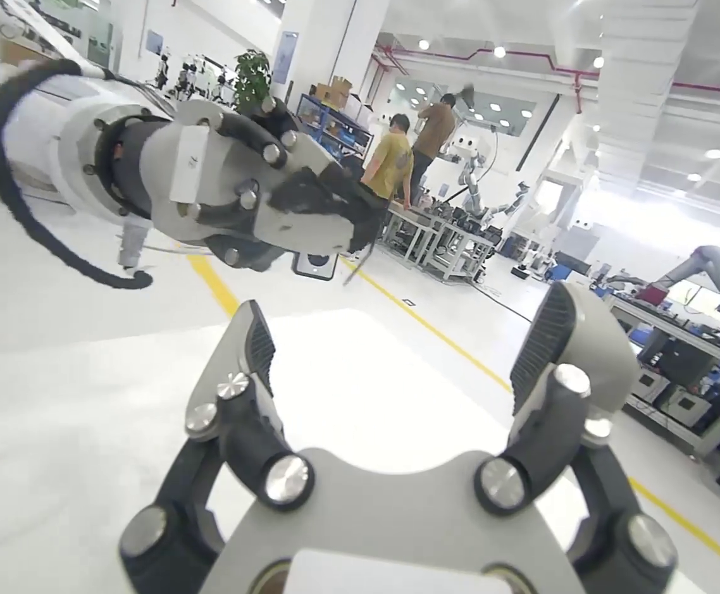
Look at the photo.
Operator: I'm wondering how far the surface at (68, 280) is from the surface at (582, 411). In cm, please.
Robot: 183 centimetres
Operator: Of the two, the surface at (675, 431) and the surface at (393, 250), which is closest to the camera?
Robot: The surface at (675, 431)
Operator: Is the surface at (395, 264) farther from the camera than the surface at (684, 383)? (Y/N)
Robot: Y
Operator: how far the surface at (393, 250) from the surface at (709, 357)
In cm, please.
Robot: 355 centimetres
Operator: The surface at (68, 280) — depth? In cm, please.
Robot: 138 centimetres
Operator: Quick one: the surface at (709, 357) or the surface at (582, 411), which is farther out from the camera?
Robot: The surface at (709, 357)
Operator: Distance, the surface at (684, 383) to the surface at (675, 431)? In cm, please.
Robot: 44 centimetres
